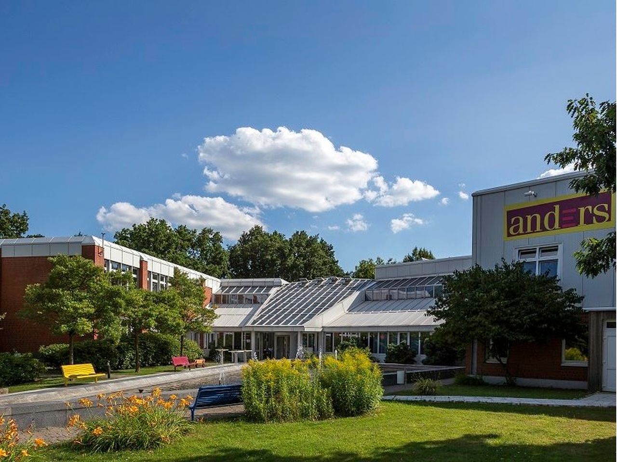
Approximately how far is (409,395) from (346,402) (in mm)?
4909

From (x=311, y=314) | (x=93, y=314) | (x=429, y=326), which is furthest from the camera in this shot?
(x=311, y=314)

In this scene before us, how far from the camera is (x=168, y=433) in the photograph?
1055 cm

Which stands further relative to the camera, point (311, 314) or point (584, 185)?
point (311, 314)

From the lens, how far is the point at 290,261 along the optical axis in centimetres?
6831

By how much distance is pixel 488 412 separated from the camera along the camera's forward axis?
1418 centimetres

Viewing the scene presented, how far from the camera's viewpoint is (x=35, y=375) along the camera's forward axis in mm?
22969

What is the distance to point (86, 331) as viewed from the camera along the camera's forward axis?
77.1 ft

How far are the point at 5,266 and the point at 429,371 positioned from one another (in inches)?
823

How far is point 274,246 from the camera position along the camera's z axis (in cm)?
6906

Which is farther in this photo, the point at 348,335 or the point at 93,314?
the point at 348,335

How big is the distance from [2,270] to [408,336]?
21.0m

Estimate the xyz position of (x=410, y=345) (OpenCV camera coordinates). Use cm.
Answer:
(548, 618, 3400)

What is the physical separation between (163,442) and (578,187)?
316 inches

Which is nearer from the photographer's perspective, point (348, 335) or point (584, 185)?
point (584, 185)

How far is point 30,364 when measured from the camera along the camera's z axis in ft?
74.1

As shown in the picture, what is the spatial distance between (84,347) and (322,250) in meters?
44.4

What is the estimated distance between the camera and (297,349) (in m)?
39.1

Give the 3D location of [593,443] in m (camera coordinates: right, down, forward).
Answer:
(4.66, 3.48, 10.35)

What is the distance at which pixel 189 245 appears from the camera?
64750mm

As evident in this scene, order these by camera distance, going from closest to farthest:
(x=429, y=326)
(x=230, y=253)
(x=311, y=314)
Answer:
(x=429, y=326) < (x=311, y=314) < (x=230, y=253)

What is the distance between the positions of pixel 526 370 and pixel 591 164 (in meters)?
13.5

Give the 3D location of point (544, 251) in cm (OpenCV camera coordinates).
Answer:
(842, 73, 2259)
